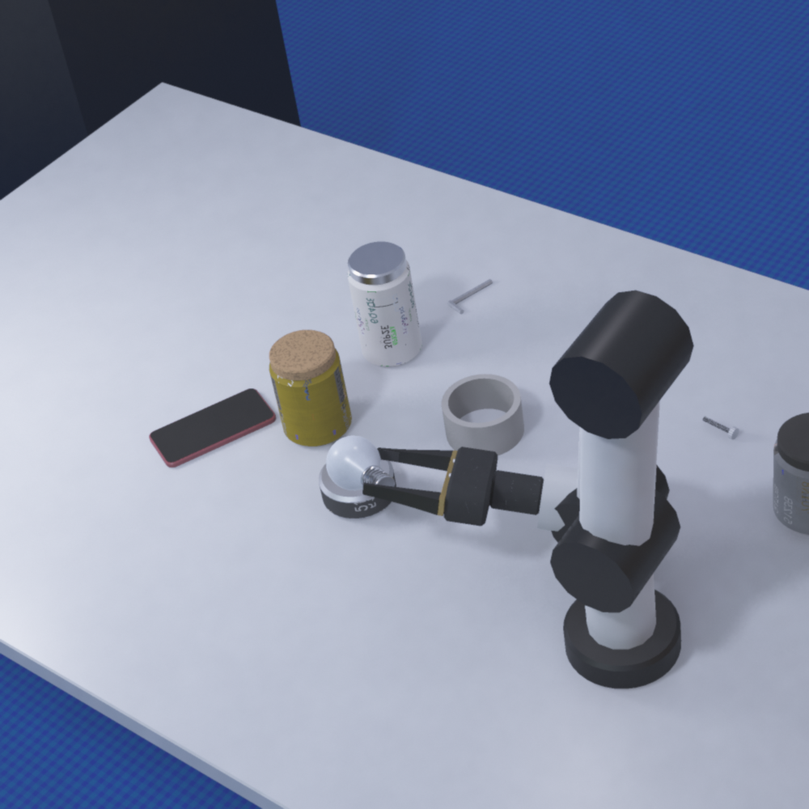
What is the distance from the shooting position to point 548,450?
6.623 ft

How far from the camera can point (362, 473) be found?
6.002 feet

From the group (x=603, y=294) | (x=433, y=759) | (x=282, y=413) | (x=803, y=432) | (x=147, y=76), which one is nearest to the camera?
(x=433, y=759)

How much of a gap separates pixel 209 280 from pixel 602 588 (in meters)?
0.88

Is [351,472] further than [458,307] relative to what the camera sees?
No

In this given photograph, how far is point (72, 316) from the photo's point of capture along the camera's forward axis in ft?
7.62

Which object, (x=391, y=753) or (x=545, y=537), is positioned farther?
(x=545, y=537)

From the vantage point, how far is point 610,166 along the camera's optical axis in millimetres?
3823

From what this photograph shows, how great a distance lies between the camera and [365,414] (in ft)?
6.91

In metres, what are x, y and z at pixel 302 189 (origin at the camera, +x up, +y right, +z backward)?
(0.300, -0.143, -2.472)

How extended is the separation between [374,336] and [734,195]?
1755mm

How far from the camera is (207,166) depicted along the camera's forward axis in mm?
2548

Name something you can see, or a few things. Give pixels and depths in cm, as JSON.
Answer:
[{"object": "bulb", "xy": [356, 463], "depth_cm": 183.2}, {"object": "jar", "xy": [384, 303], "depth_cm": 209.1}]

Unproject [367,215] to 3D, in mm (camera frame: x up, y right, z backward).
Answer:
(257, -50, -2406)

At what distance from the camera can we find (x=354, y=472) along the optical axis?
6.009ft

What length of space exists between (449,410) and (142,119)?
35.41 inches

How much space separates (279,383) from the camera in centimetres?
201.4

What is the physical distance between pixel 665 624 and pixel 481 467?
0.810ft
